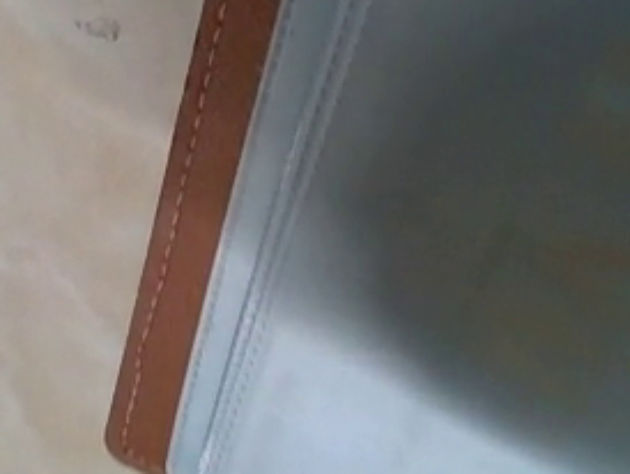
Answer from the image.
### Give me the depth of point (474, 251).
About 0.099 m.

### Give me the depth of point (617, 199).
About 0.091 m.

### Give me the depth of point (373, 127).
About 0.097 m.

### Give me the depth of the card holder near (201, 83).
About 0.112 m.

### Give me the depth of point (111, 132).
About 0.130 m.

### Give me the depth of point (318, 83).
About 0.100 m.

